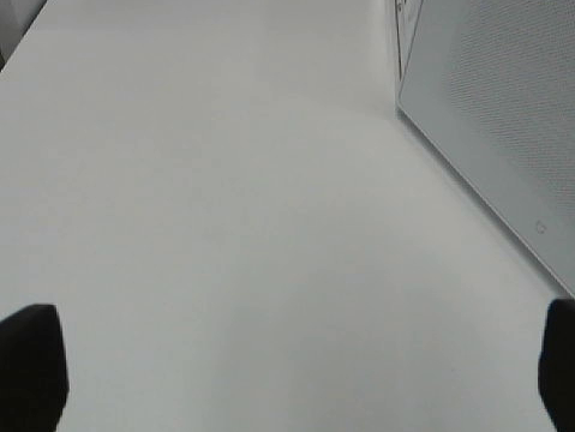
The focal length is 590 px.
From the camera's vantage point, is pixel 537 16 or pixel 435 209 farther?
pixel 435 209

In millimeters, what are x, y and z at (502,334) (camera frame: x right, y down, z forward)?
(134, 74, 372)

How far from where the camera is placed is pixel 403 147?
47.6 cm

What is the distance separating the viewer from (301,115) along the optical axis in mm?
494

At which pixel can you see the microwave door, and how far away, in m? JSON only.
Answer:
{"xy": [547, 108], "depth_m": 0.348}

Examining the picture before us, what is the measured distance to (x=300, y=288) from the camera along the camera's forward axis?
0.39m

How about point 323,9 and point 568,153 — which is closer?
point 568,153

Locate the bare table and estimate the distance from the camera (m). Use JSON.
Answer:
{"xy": [201, 168], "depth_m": 0.450}

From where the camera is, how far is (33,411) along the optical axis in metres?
0.11

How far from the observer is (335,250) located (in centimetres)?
40.7

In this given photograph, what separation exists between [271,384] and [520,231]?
0.657 ft

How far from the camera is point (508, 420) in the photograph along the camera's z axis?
338 mm

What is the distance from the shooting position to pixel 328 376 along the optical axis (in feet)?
1.15

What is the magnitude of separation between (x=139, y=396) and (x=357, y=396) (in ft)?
0.40

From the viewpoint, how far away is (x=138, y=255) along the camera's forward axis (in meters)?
0.40

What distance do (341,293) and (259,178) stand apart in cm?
11.4

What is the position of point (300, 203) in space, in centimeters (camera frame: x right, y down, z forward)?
(1.0, -0.9, 43.3)

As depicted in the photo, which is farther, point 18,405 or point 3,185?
point 3,185

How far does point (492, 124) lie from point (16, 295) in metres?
0.33
